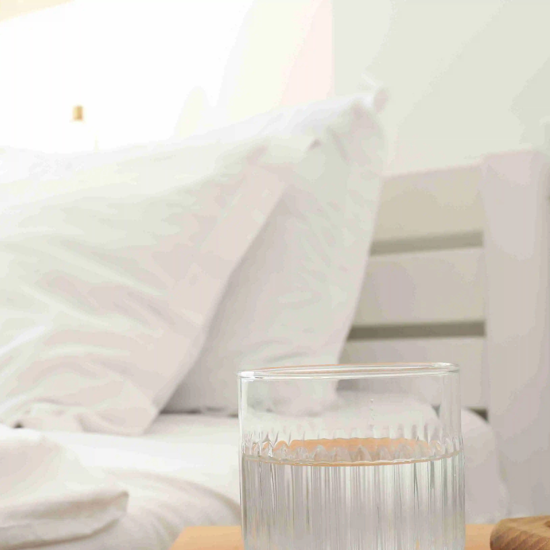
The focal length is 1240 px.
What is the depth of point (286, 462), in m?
0.436
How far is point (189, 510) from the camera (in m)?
0.641
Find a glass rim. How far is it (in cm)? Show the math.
Pixel: (352, 371)
Edges: (237, 373), (459, 366)
Size in the image = sqrt((459 - 237)^2 + (373 - 366)^2) = 222 px
Physical size: about 7.8 cm
Distance from the camera = focal length * physical size / size in the image = 1240 * 7.8 / 222 = 43.6 cm
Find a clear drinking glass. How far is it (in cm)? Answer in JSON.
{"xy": [354, 493], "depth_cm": 42.7}
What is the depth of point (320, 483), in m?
0.430
